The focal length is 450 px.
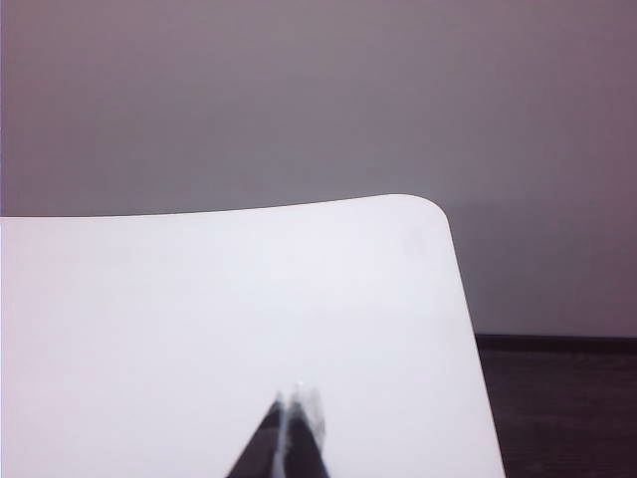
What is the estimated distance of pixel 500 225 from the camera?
2.871 feet

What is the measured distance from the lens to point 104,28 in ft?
2.300

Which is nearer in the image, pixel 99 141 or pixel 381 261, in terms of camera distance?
pixel 381 261

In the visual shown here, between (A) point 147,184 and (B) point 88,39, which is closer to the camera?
(B) point 88,39

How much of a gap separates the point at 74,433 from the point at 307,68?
23.07 inches

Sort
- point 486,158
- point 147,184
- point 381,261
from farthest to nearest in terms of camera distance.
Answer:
point 147,184 > point 486,158 > point 381,261

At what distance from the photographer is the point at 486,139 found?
2.506 feet

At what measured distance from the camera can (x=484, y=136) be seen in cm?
76.1

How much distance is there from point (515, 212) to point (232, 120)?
0.544 m

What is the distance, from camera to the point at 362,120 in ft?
2.489

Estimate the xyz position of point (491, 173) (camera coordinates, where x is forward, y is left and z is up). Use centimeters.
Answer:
(80.4, -29.6, 11.3)

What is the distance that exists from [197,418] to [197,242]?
0.191 metres

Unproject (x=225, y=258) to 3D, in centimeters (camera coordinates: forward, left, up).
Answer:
(42.7, 9.3, -2.0)

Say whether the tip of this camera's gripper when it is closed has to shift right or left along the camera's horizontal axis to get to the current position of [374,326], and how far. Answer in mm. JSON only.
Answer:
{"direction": "right", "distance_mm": 48}

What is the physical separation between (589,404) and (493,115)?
31.96 inches

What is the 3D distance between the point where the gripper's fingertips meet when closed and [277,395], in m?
0.228

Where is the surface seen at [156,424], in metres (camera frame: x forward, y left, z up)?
(0.301, 0.111, -0.124)

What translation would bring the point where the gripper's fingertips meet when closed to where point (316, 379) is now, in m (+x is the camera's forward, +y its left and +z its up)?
(0.222, -0.003, -0.063)

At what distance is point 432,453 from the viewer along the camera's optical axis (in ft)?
0.892

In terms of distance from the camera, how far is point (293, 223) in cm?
46.0

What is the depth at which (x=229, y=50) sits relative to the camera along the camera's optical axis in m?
0.704

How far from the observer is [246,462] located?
79 mm

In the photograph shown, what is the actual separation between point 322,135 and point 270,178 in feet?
0.448

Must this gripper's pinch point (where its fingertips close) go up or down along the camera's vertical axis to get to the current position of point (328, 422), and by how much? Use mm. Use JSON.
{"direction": "down", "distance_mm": 82}

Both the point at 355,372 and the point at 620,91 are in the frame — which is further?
the point at 620,91

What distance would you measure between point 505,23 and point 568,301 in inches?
24.53

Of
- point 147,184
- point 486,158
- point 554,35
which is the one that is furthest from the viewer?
point 147,184
